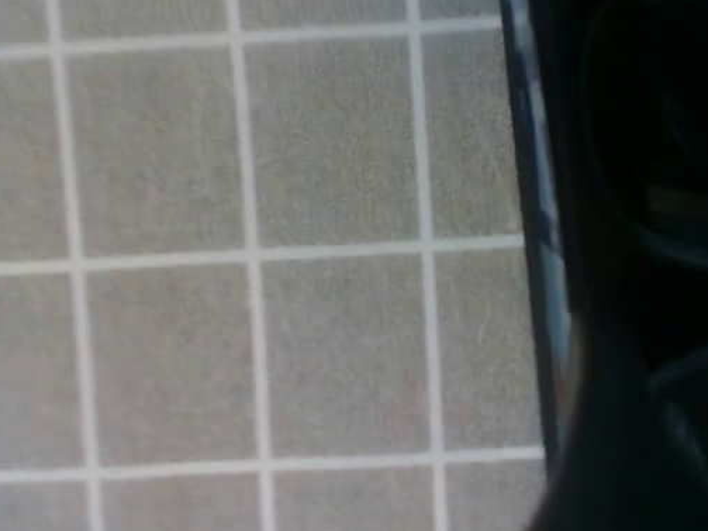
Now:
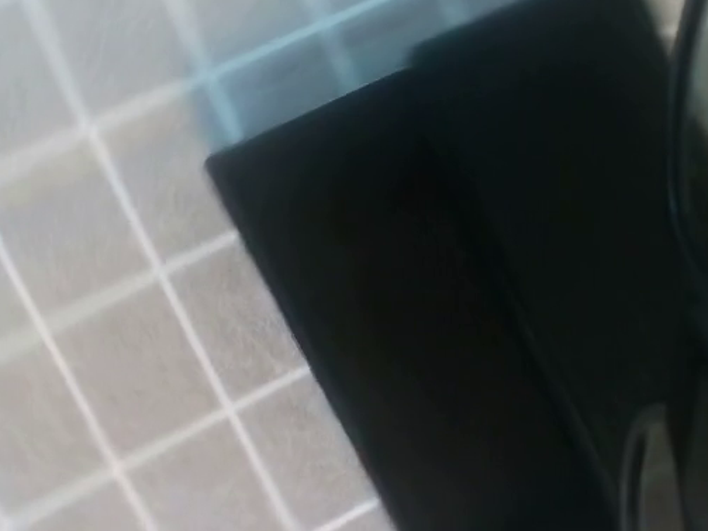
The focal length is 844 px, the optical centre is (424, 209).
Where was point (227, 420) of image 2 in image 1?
[419, 256]
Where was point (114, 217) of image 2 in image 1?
out of view
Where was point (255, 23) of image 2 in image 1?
out of view
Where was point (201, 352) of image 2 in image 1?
[425, 153]
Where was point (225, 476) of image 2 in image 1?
[386, 326]
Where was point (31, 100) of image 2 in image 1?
out of view
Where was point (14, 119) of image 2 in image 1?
out of view
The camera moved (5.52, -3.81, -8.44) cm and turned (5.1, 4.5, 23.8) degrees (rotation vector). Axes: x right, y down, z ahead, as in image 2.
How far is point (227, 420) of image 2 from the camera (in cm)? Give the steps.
In image 1: (419, 256)
Lens distortion: small
Without the rotation = (419, 256) rotated by (-5.1, -4.5, -23.8) degrees = (389, 342)
Shift in x = 389 − 227 = 162 px
Pixels from centre = 389 − 424 = -35 px
Depth = (focal length × move right − pixels from centre × move ahead) ÷ shift = (844 × 5.52 − (-35) × (-8.44)) ÷ 162 = (4658.88 − 295.4) ÷ 162 = 4363.48 ÷ 162 = 26.9 cm
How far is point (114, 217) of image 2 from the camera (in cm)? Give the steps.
In image 1: out of view, so can't triangulate
Estimated depth ≈ 26.8 cm
